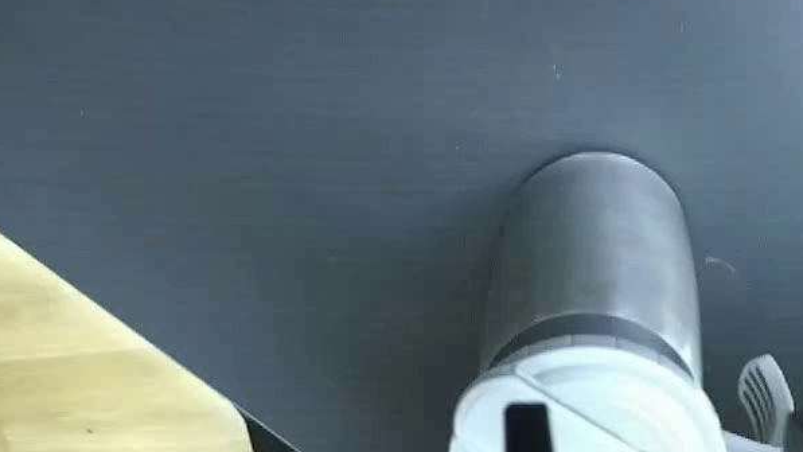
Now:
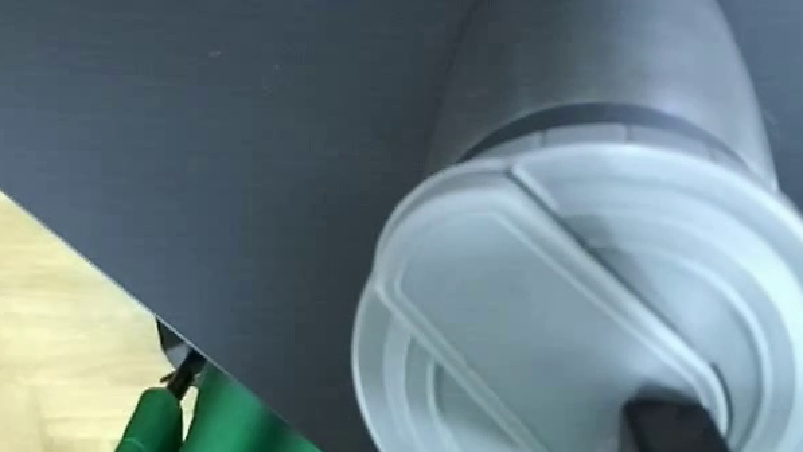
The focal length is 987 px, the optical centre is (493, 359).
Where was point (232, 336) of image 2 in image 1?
out of view
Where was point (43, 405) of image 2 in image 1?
out of view
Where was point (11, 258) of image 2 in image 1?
[124, 400]
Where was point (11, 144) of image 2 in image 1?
[186, 329]
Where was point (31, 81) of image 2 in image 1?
[202, 285]
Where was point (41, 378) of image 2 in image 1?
out of view
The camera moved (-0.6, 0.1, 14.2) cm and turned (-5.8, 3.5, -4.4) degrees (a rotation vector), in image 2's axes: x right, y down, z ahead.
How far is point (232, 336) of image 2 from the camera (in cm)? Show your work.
Match in image 1: out of view, so can't triangulate
Depth ≈ 45.6 cm
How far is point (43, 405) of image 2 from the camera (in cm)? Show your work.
Match in image 1: out of view, so can't triangulate
Depth ≈ 141.9 cm
